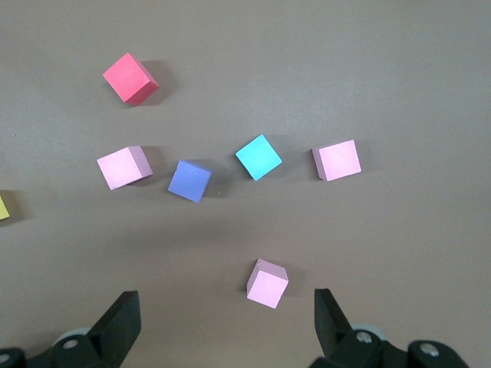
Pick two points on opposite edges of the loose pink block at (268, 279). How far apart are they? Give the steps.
Physical size: about 7.9 cm
Endpoints: (259, 303), (275, 264)
Size in pixels = sqrt((275 - 259)^2 + (303 - 264)^2) = 42 px
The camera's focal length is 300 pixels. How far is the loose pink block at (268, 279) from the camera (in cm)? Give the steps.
Depth = focal length * physical size / size in pixels = 300 * 7.9 / 42 = 56.4 cm
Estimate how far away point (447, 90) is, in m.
0.556
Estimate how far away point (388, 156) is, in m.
0.575
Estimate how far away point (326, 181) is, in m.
0.583
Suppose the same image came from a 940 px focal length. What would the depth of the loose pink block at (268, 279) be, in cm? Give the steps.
Depth = focal length * physical size / size in pixels = 940 * 7.9 / 42 = 176.8 cm
